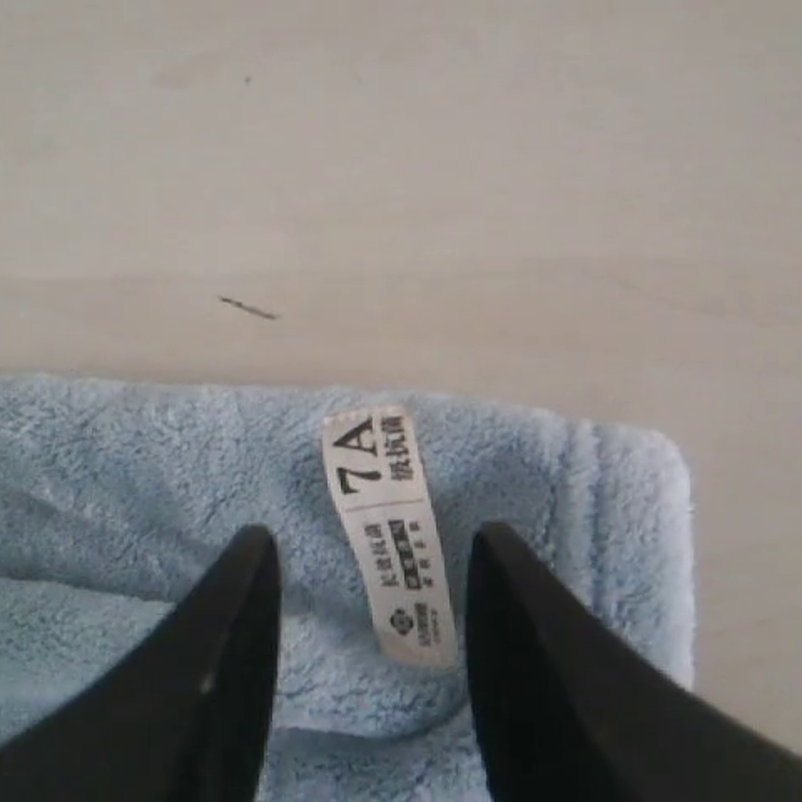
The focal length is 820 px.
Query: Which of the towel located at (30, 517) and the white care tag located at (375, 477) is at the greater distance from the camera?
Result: the towel
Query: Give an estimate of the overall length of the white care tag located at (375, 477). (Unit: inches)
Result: about 2.3 in
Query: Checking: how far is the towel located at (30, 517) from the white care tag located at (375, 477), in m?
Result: about 0.102 m
